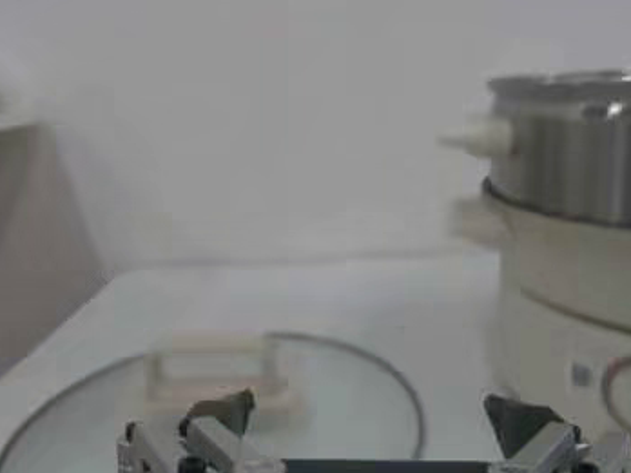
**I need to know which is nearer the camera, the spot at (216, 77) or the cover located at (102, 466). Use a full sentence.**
Of the two, the spot at (216, 77) and the cover located at (102, 466), the one nearest the camera is the cover located at (102, 466).

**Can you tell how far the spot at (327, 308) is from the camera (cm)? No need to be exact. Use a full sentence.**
In this image, the depth of the spot at (327, 308) is roughly 60 cm.

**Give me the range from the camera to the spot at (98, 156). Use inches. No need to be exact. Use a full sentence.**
In this image, the depth of the spot at (98, 156) is roughly 29 in.

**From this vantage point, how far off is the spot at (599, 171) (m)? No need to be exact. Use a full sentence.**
Looking through the camera, the spot at (599, 171) is about 0.30 m away.

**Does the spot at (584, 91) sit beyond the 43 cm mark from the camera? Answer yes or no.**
No.

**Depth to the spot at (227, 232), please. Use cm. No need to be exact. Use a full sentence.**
Seen from the camera, the spot at (227, 232) lies at a depth of 74 cm.

